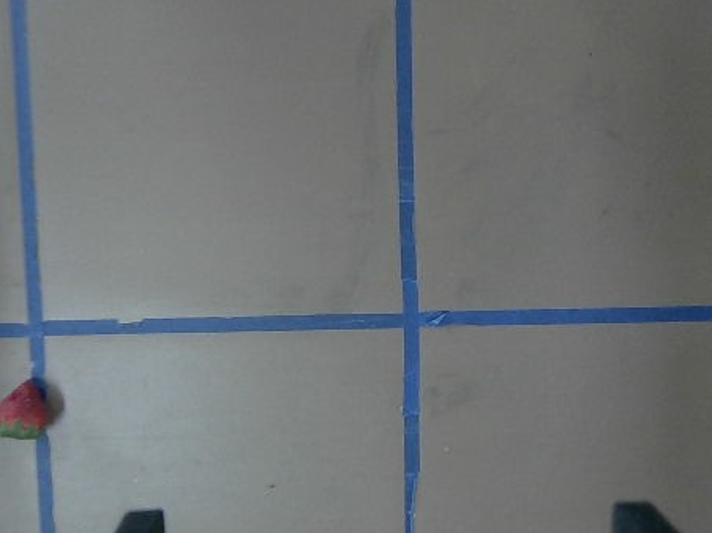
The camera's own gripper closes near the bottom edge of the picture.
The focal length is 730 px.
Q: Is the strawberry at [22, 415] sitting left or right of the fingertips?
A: left
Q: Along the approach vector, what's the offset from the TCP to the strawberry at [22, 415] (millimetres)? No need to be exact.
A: 284
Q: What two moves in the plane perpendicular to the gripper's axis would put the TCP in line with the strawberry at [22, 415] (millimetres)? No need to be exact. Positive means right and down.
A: -204, 69
